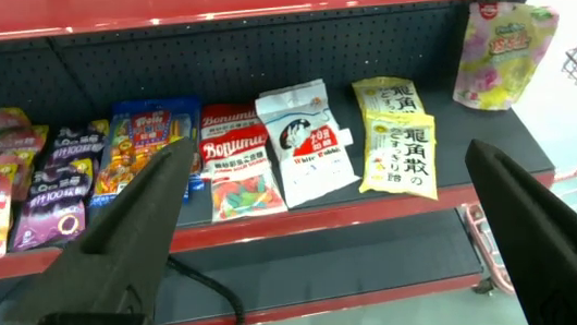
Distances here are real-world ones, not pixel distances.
Point [17, 180] and point [394, 169] are 0.66 metres apart.
Along the camera's viewing axis, point [218, 253] is 0.98 metres out.
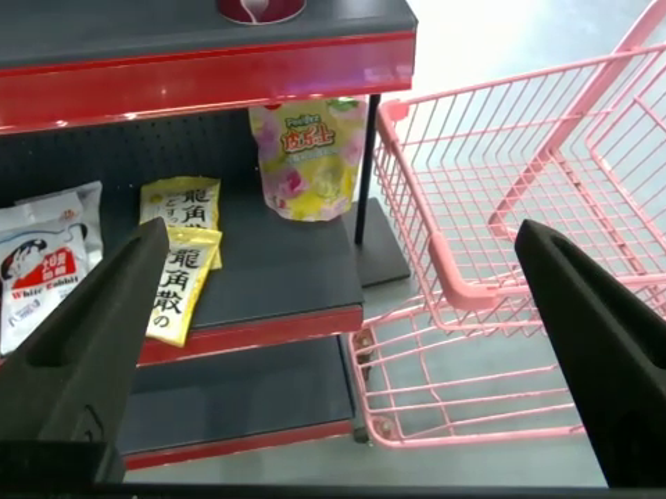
Point [541, 395] and point [446, 405] are 0.22 metres apart.
Along the camera's viewing axis, point [157, 442] is 0.91 metres out.
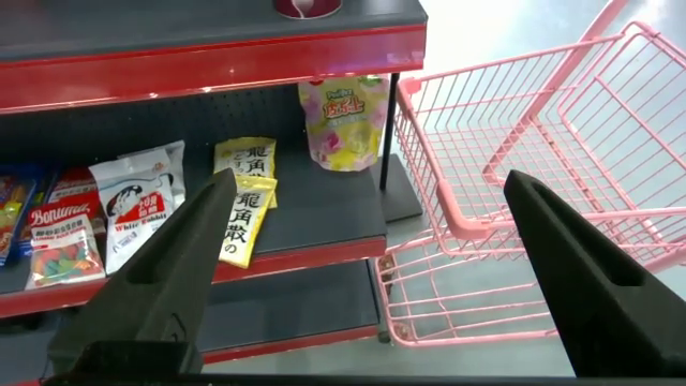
Point [387, 32] and point [287, 107] are 0.45 metres apart.
Along the camera's viewing axis, point [428, 303] is 1.05 metres out.
